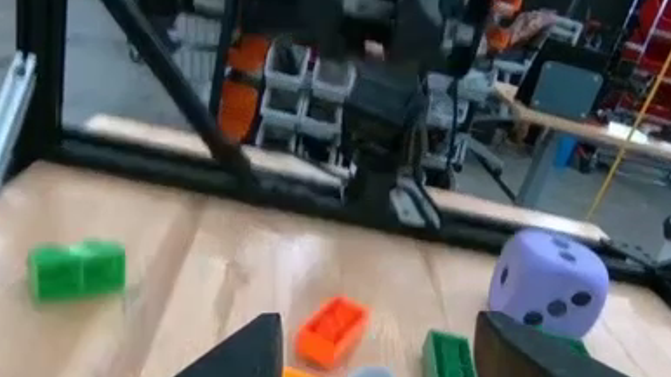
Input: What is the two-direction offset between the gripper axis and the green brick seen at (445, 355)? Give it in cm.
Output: The gripper should go 8.0 centimetres right and 17.3 centimetres down.
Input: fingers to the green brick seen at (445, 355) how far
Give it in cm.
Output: Something like 32.5 centimetres.
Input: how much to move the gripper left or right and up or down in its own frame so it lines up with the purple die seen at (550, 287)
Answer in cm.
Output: The sideways and vertical offset from the gripper's axis to the purple die seen at (550, 287) is 18.4 centimetres right and 15.3 centimetres down.
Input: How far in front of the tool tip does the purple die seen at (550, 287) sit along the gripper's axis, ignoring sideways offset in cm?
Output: 33.9 centimetres from the fingertips.
